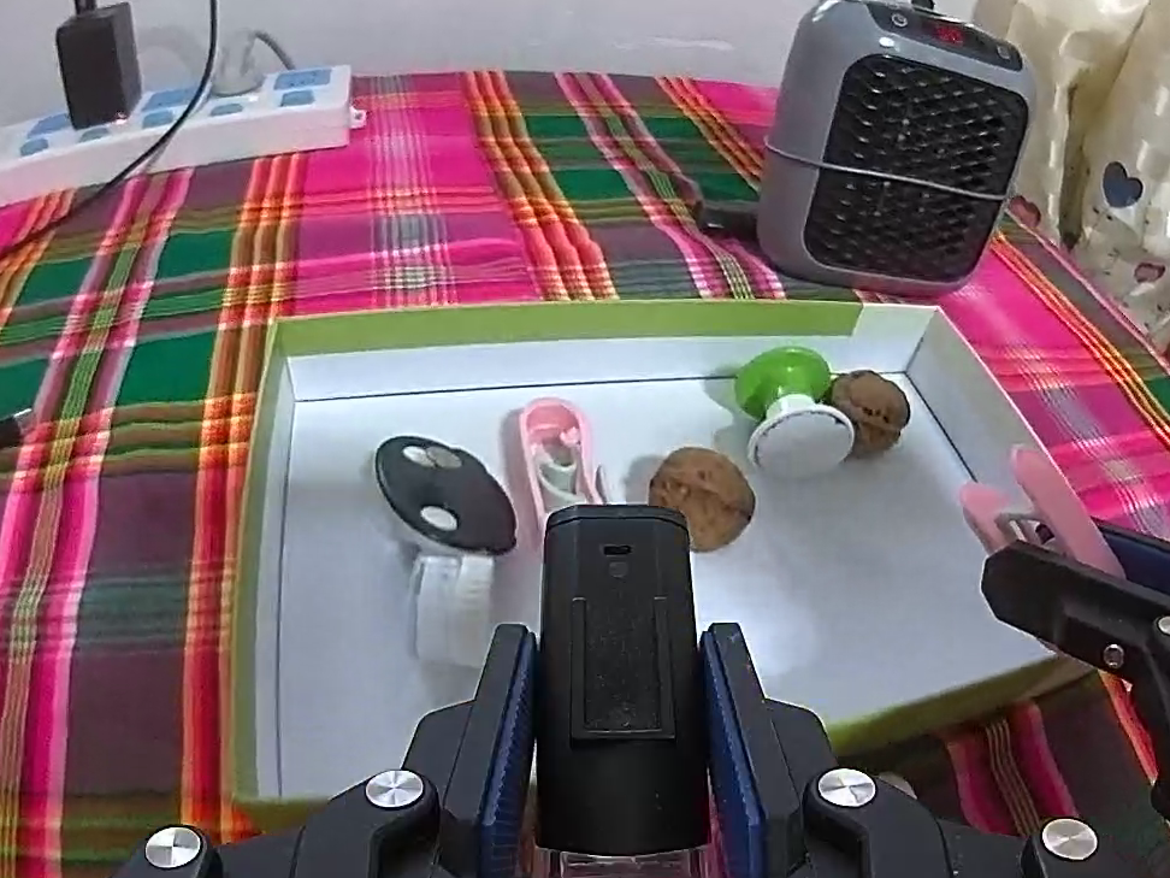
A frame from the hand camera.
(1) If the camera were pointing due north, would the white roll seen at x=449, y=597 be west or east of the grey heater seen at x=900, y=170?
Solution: West.
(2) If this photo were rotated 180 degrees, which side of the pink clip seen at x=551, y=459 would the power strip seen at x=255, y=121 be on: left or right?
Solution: Right.
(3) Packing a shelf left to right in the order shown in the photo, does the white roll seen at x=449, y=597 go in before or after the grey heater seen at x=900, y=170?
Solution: Before.
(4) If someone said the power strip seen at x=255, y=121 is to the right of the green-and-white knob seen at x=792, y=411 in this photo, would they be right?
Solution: No.
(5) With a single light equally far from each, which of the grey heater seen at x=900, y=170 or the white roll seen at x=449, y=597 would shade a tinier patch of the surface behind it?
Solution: The white roll.
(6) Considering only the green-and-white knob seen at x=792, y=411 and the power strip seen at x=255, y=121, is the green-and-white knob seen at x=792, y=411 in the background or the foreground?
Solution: The foreground.
